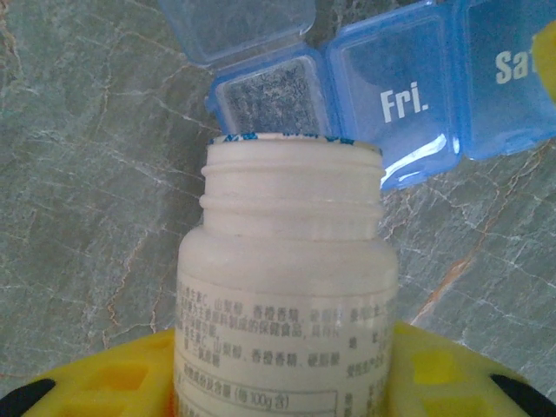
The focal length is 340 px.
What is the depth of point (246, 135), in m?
0.059
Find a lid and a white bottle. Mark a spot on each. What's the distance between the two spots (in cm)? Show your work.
Lid: at (219, 32), depth ≈ 9.1 cm
White bottle: at (288, 274), depth ≈ 5.5 cm
Offset across the image ≈ 6.0 cm
Depth offset = 9.1 - 5.5 = 3.6 cm
Straight-line distance = √(offset across the image² + depth offset²) = √(6.0² + 3.6²) = 7.0 cm
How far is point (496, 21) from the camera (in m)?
0.074
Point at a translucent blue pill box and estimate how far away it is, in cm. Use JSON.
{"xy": [431, 82], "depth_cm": 7.8}
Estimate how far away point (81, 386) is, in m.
0.062
